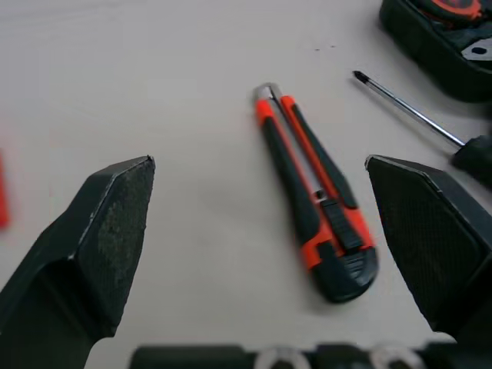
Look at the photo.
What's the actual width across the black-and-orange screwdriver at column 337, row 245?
3.6 cm
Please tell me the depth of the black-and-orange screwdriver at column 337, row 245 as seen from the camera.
15.6 cm
